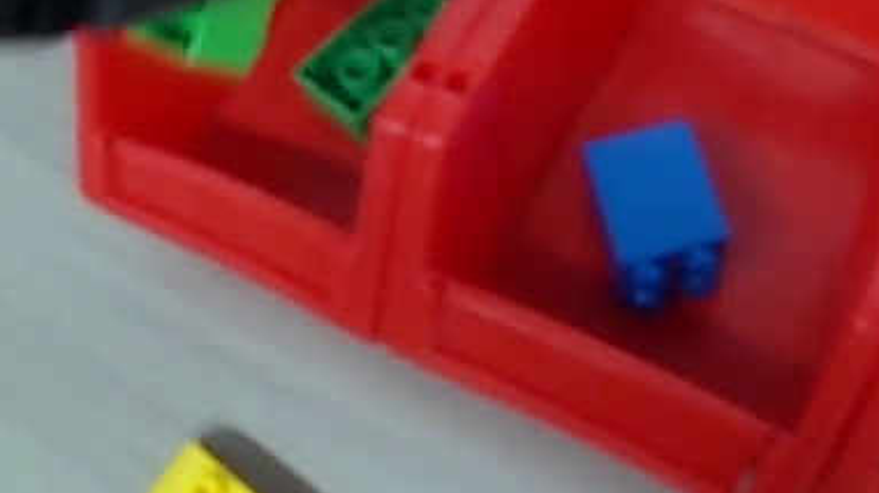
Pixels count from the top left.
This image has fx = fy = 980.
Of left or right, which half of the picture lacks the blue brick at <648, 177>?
Left.

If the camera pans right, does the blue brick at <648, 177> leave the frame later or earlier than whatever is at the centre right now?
Later.

